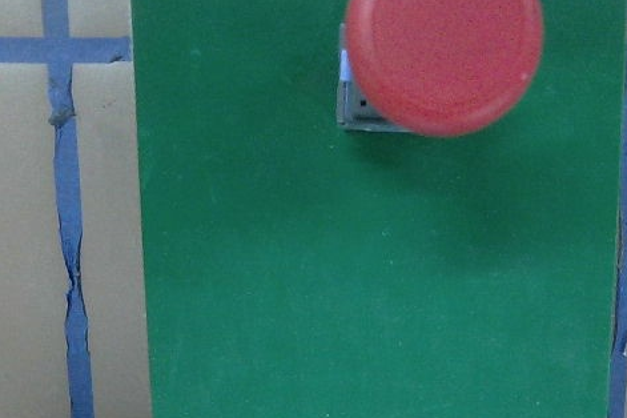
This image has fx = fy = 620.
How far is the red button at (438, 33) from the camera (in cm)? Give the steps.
Actual span ~ 4.4 cm
Endpoints: (342, 28), (542, 40)
Span in the image = sqrt((542 - 342)**2 + (40 - 28)**2) = 200 px
Distance = focal length * actual span / span in the image = 620 * 4.4 / 200 = 13.6 cm
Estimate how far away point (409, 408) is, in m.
0.20
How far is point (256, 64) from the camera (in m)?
0.18
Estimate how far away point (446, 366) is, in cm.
20.0
